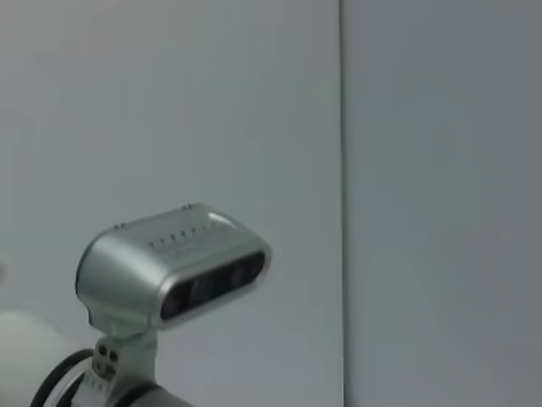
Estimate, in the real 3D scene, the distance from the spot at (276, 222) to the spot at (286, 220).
0.01 metres
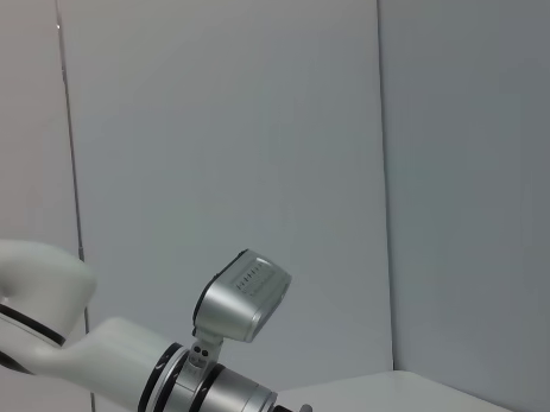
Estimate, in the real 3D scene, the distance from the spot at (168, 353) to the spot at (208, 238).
0.36 metres
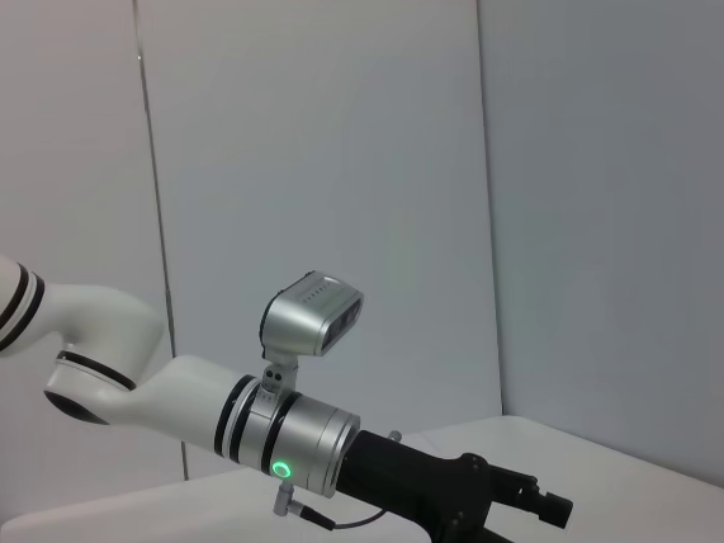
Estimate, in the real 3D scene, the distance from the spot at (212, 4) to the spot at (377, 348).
0.41 metres
